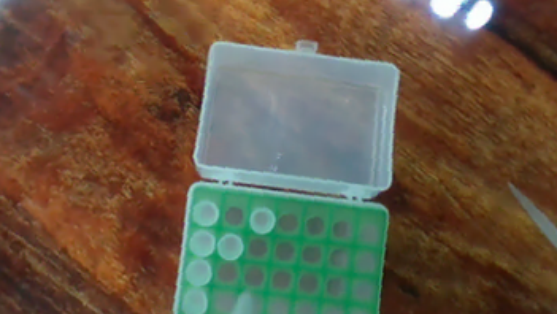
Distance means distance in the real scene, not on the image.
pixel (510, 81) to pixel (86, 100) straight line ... 34.1 centimeters.
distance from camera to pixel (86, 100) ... 56.7 centimeters.
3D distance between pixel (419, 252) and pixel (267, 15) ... 22.7 centimeters.
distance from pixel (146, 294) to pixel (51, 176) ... 12.1 centimeters.
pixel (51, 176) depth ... 56.6 centimeters.
